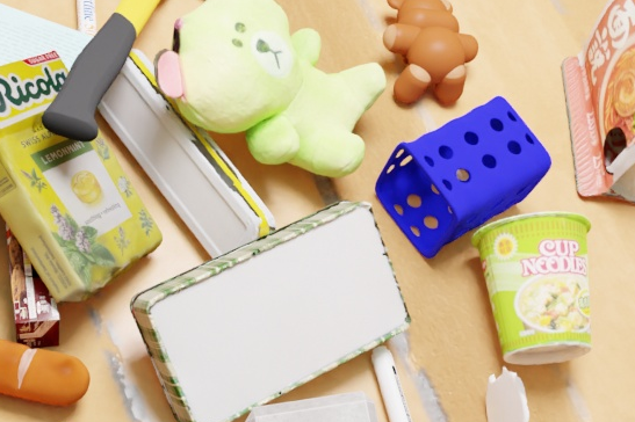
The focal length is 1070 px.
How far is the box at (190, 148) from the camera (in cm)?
87.8
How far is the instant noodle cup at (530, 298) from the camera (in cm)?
87.7
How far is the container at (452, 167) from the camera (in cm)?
91.3
